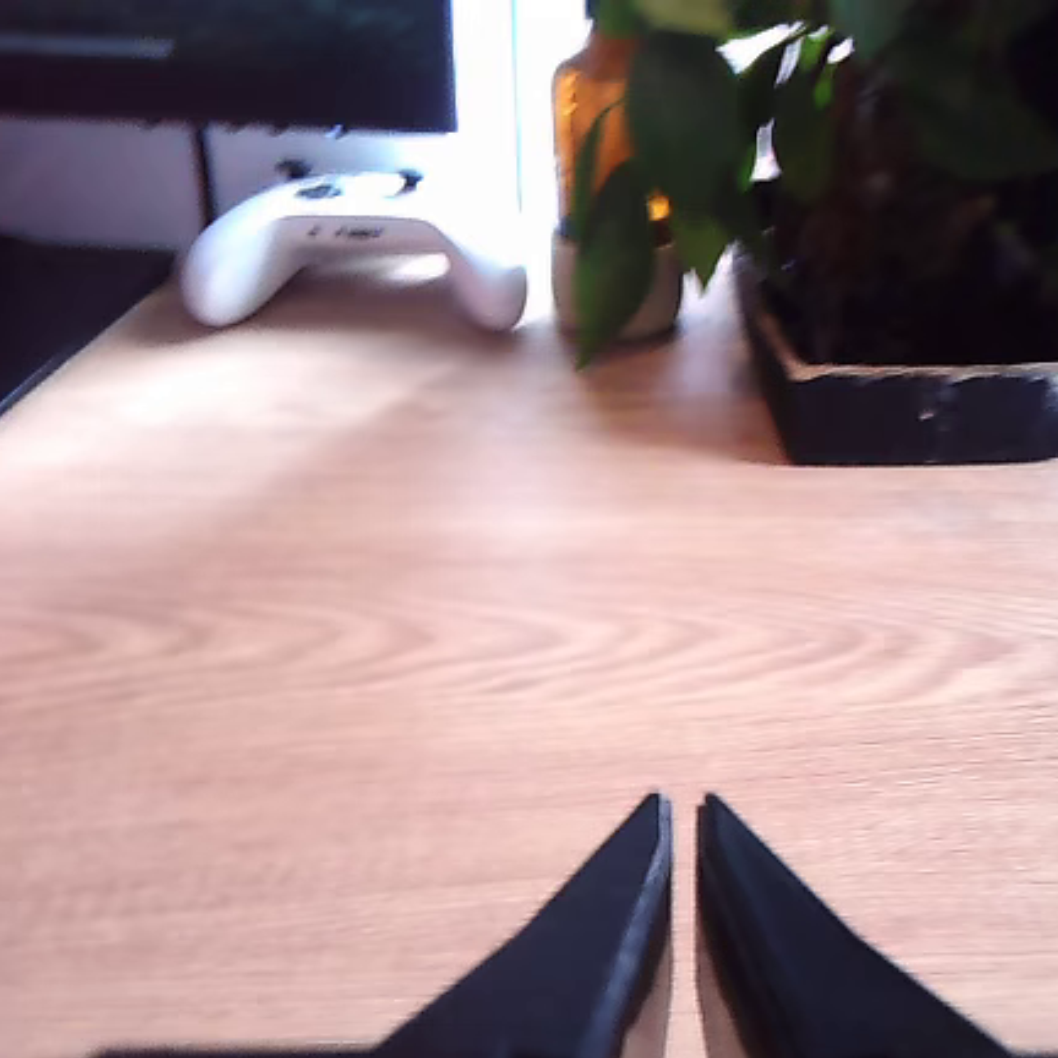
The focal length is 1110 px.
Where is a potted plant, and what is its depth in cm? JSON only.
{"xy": [929, 324], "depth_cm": 47.9}
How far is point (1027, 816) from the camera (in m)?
0.290
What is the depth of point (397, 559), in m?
0.372
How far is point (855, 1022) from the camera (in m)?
0.081
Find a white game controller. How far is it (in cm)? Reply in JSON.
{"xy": [319, 219], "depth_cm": 51.3}
